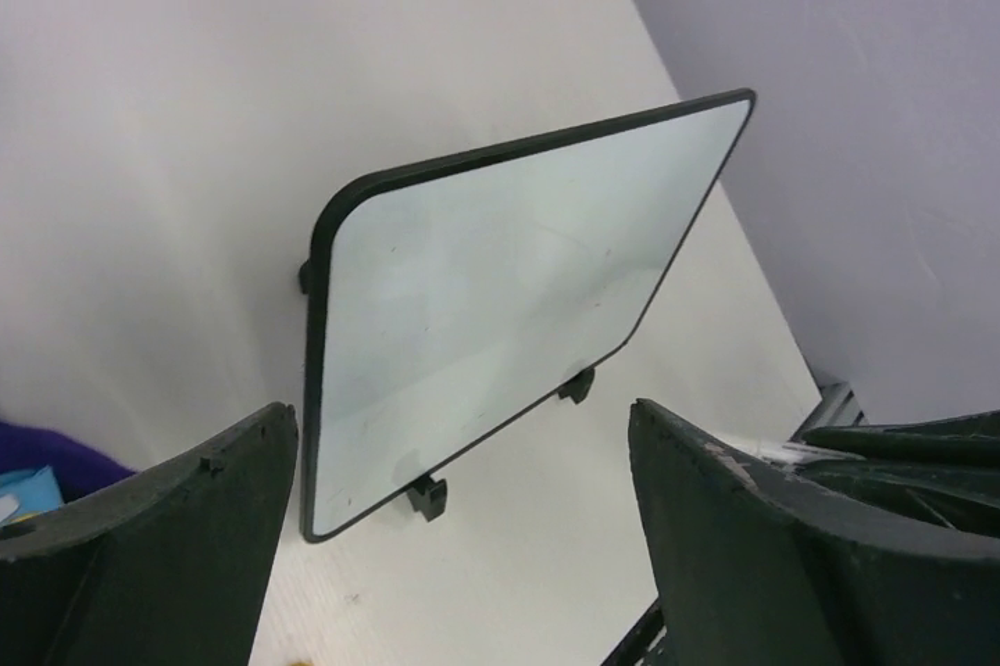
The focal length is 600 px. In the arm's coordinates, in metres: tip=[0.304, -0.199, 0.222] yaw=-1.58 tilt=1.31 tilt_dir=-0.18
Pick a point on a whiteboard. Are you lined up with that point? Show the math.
Whiteboard: at (493, 250)
Where the gripper would land if lowered straight down: (245, 495)
Offset right in the picture ≈ 0.049 m
Offset up in the picture ≈ 0.084 m
Picture right, in the arm's axes = (cos(yaw), sin(yaw)) = (cos(-1.58), sin(-1.58)) = (-0.009, -1.000)
Picture up, in the arm's axes = (-sin(yaw), cos(yaw)) = (1.000, -0.009)
Move = offset right × picture right + offset up × picture up = 0.049 × (-0.009, -1.000) + 0.084 × (1.000, -0.009) = (0.084, -0.050) m
Goal = tip + move = (0.304, -0.199) + (0.084, -0.050) = (0.388, -0.249) m
Distance to move = √(0.084² + (-0.050)²) = 0.098 m
Lined up (within 0.02 m)? 0.098 ≥ 0.02, so no
